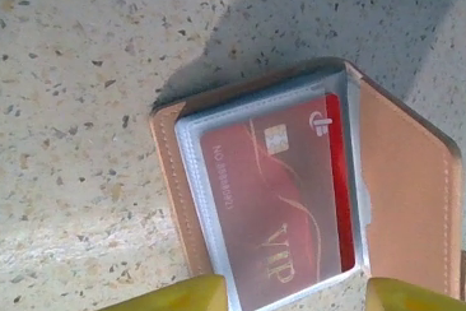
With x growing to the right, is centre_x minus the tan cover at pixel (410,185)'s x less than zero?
yes

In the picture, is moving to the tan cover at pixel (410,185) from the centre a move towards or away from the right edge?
towards

